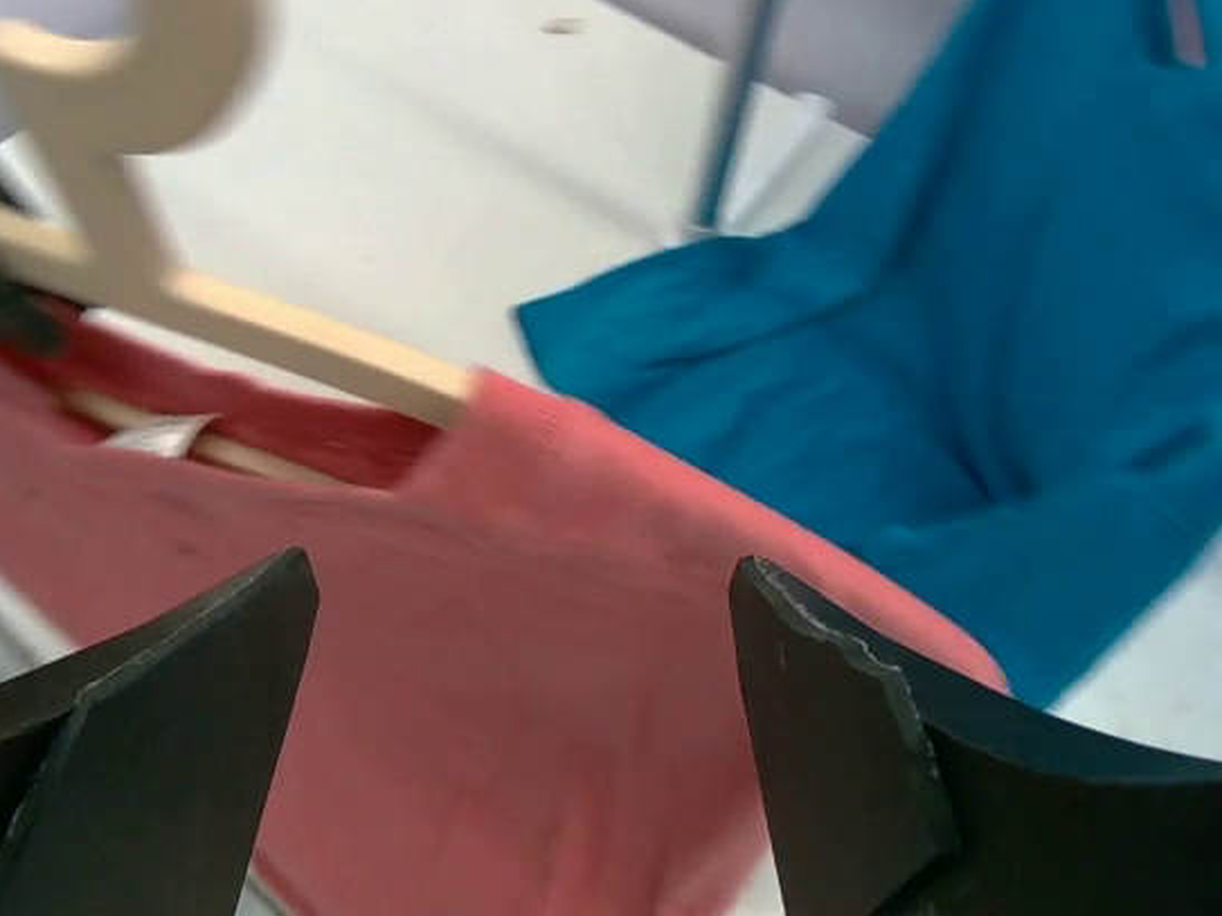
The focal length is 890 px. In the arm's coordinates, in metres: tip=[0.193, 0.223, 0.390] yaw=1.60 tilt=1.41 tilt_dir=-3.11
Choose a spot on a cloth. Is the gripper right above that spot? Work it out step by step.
Cloth: at (993, 374)
Spot straight below the gripper: (548, 857)
Error right in the picture: about 0.252 m
Error up in the picture: about 0.244 m
Picture right, in the arm's axes = (cos(yaw), sin(yaw)) = (cos(1.60), sin(1.60)) = (-0.029, 1.000)
Picture up, in the arm's axes = (-sin(yaw), cos(yaw)) = (-1.000, -0.029)
Move = error right * picture right + error up * picture up = 0.252 * (-0.029, 1.000) + 0.244 * (-1.000, -0.029) = (-0.251, 0.245) m
Target = tip + move = (0.193, 0.223) + (-0.251, 0.245) = (-0.058, 0.468) m
Length of the move = sqrt((-0.251)^2 + 0.245^2) = 0.351 m
Lined up (within 0.02 m)? 0.351 >= 0.02, so no
